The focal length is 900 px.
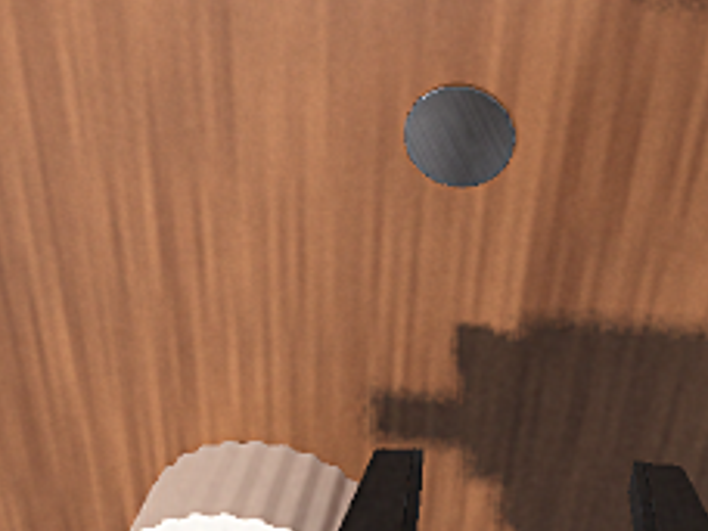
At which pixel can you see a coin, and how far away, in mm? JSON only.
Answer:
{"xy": [461, 135], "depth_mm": 157}

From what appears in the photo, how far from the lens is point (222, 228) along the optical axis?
7.15 inches

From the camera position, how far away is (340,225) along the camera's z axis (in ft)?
0.576

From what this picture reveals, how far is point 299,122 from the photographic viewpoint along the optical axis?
0.541 ft

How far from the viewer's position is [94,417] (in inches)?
8.60

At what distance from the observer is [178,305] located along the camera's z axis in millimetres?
195

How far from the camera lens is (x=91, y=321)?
0.202 m
